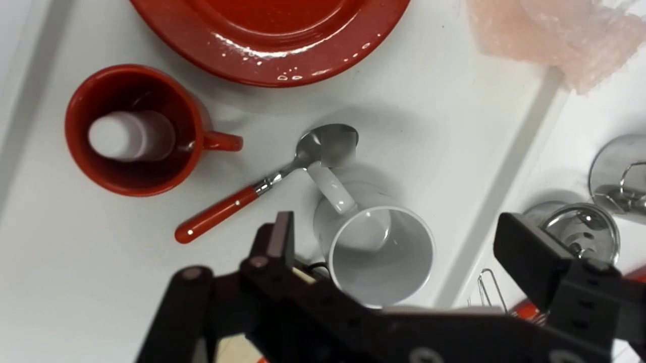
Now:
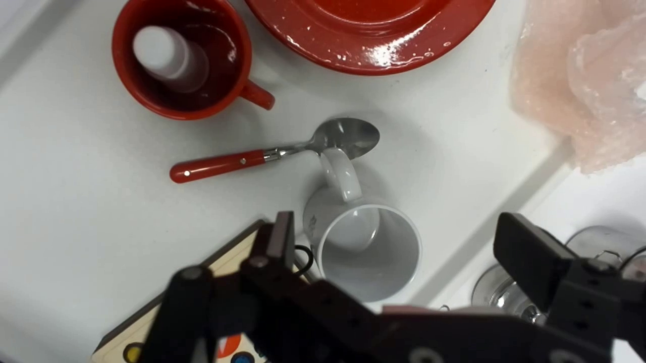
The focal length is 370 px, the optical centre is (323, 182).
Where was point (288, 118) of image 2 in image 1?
[265, 146]
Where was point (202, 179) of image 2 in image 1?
[206, 232]
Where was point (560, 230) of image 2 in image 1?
[581, 155]
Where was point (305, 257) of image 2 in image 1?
[326, 272]
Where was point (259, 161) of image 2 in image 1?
[253, 196]
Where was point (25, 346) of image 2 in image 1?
out of view
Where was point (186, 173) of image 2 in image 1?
[190, 232]
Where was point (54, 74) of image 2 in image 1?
[40, 187]
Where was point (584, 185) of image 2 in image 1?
[589, 101]
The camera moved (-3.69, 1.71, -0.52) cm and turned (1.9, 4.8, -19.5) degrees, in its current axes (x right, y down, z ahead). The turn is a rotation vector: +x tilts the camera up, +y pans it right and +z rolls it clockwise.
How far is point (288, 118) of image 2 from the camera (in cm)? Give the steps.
Same point in image 1: (265, 146)
Lens distortion: small
With the camera's turn undone = (265, 146) rotated by (-1.9, -4.8, 19.5) degrees = (247, 135)
Disparity in x = 247 - 288 = -41 px
Pixels from centre = 247 - 323 = -76 px
Depth = (focal length * move right - pixels from centre * move ahead) / disparity = (370 * (-3.69) - (-76) * (-0.52)) / (-41) = (-1365.3 - 39.52) / (-41) = -1404.82 / (-41) = 34.3 cm
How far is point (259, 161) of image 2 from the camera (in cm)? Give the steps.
Same point in image 1: (253, 196)
Lens distortion: small
With the camera's turn undone = (253, 196) rotated by (-1.9, -4.8, 19.5) degrees = (218, 178)
Disparity in x = 218 - 259 = -41 px
Pixels from centre = 218 - 323 = -105 px
Depth = (focal length * move right - pixels from centre * move ahead) / disparity = (370 * (-3.69) - (-105) * (-0.52)) / (-41) = (-1365.3 - 54.6) / (-41) = -1419.9 / (-41) = 34.6 cm
